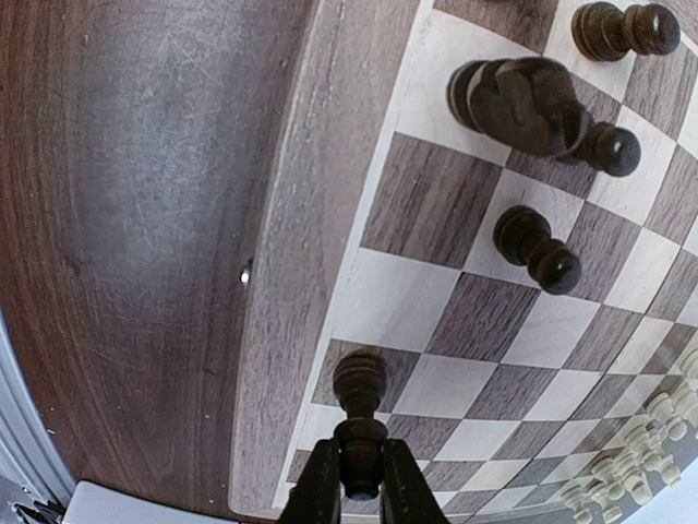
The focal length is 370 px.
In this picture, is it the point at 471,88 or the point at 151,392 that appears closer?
the point at 471,88

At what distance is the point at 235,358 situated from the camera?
14.1cm

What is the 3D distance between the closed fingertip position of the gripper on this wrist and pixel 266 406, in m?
0.044

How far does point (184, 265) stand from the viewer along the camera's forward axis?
121 millimetres

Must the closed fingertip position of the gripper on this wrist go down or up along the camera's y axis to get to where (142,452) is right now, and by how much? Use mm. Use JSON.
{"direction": "down", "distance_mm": 61}

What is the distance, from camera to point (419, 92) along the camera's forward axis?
77 mm

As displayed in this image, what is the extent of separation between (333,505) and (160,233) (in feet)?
0.324

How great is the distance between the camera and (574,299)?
4.24 inches

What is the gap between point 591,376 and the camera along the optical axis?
0.419ft

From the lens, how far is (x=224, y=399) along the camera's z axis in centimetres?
15.3

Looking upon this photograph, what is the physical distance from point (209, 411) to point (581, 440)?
190mm

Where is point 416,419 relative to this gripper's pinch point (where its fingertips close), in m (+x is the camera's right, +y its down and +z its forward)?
(0.021, 0.006, 0.037)

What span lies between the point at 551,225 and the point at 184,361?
145 mm

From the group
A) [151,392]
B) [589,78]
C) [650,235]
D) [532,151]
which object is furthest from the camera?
[151,392]

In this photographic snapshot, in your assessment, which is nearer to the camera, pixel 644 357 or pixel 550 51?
pixel 550 51

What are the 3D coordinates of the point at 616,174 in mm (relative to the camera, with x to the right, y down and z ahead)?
(54, -18, 62)

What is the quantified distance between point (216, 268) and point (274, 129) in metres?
0.051

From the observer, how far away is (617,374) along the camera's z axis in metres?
0.130

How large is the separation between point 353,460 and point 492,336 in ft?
0.194

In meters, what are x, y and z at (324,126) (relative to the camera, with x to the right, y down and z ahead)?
(-0.007, -0.030, 0.080)

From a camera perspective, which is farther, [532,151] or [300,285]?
[300,285]

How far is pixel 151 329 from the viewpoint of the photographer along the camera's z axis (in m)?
0.133

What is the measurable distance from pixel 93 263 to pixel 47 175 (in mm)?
38

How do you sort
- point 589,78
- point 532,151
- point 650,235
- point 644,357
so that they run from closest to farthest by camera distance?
point 532,151 < point 589,78 < point 650,235 < point 644,357

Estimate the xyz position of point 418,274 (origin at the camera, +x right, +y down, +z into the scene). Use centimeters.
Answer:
(1.7, 0.4, 9.9)

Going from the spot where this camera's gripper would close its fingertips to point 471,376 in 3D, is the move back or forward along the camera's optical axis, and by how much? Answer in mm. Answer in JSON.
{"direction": "forward", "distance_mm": 28}

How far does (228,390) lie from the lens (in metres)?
0.150
